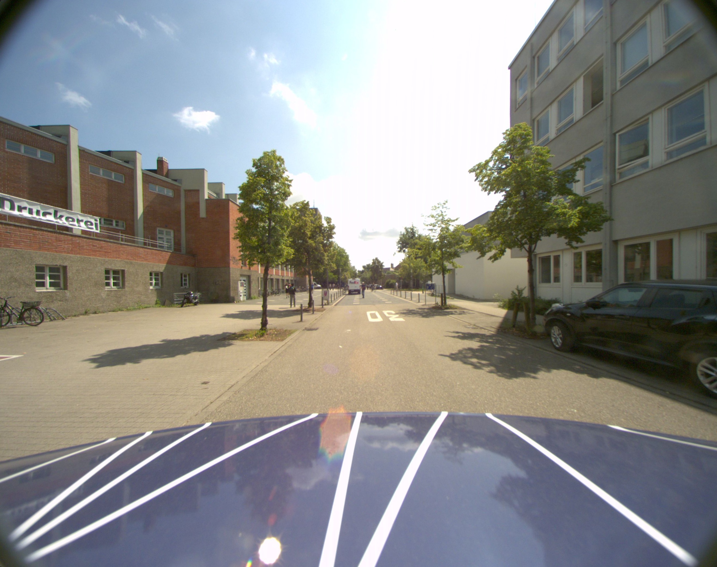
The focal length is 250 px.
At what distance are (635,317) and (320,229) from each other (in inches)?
549

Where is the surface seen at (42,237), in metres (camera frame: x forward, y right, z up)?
(11.16, -14.06, 2.14)

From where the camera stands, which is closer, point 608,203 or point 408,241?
point 608,203

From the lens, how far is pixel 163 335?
8693 mm

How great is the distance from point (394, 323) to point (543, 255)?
9986mm

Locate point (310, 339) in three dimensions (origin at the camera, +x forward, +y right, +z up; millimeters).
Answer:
(7975, -1552, -1691)

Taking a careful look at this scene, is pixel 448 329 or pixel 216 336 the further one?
pixel 448 329

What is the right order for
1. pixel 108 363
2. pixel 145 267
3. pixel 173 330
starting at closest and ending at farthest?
pixel 108 363 → pixel 173 330 → pixel 145 267

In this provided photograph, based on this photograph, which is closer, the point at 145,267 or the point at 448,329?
the point at 448,329

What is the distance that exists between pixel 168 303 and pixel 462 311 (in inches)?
801

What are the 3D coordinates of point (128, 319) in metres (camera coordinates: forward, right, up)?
(12.35, -11.33, -1.62)

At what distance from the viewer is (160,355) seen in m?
6.21

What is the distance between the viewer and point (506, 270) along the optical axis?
21.3 metres

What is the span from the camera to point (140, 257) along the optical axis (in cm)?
1614

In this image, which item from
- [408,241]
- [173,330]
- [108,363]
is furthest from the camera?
[408,241]

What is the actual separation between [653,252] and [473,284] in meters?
14.4

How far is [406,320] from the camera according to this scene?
456 inches

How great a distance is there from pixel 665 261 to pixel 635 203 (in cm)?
319

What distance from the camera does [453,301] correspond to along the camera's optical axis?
21.5 m

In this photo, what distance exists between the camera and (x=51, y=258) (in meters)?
11.5

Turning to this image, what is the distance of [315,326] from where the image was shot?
10.5m

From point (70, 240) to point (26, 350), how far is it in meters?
8.62

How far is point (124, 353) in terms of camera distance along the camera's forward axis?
629 centimetres
